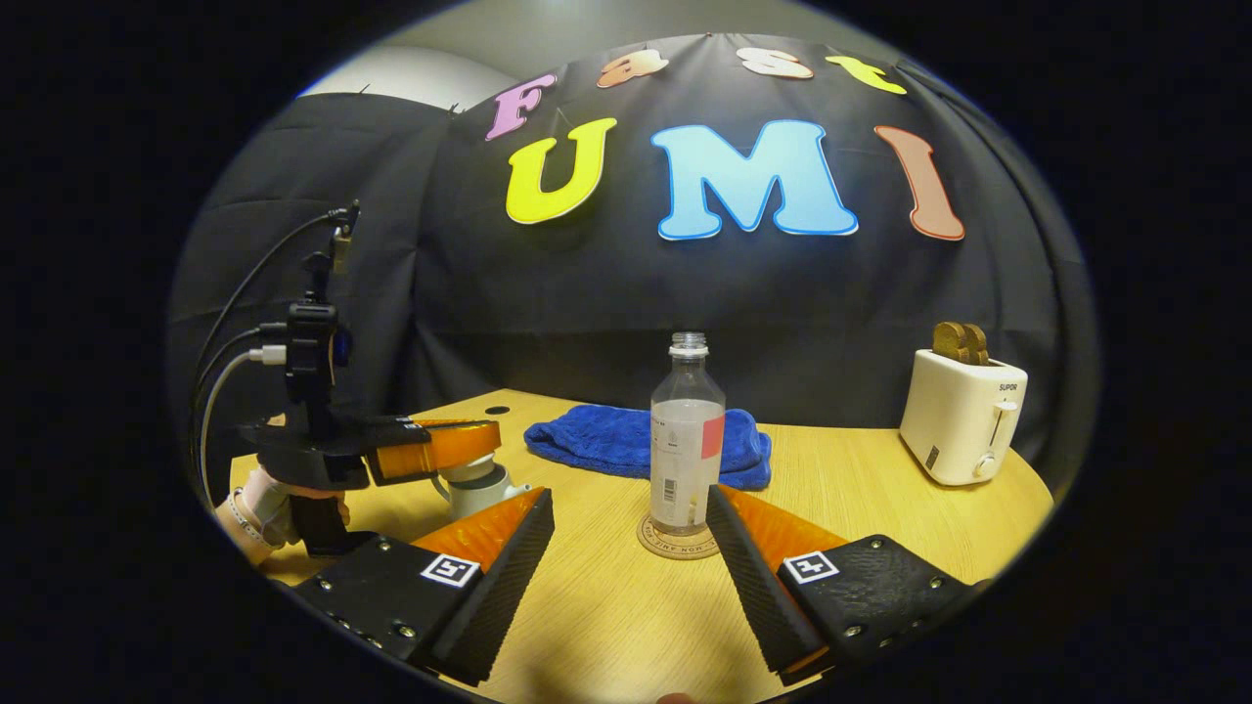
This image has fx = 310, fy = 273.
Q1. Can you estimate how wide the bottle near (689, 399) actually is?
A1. That'd be about 5.5 centimeters.

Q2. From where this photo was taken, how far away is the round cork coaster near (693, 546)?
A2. I'd say 22.8 centimeters.

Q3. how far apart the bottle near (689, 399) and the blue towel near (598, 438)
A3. Close to 24.3 centimeters.

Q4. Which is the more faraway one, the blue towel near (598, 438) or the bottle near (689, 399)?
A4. The blue towel is further.

